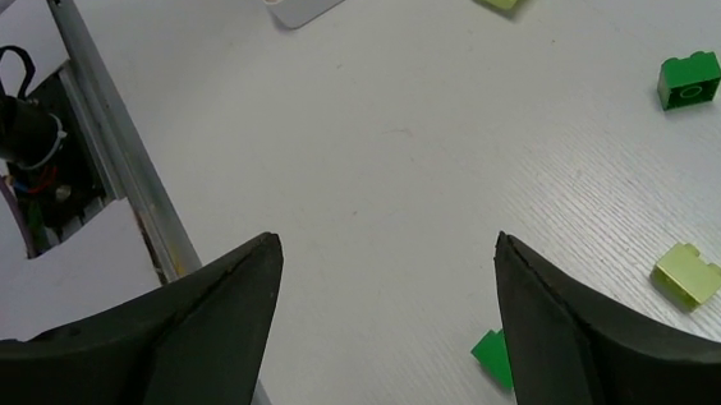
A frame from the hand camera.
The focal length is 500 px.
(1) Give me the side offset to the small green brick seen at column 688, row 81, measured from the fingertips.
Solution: Right by 0.183m.
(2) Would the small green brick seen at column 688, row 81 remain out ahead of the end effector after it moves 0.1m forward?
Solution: Yes.
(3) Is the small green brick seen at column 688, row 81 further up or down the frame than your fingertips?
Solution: Up.
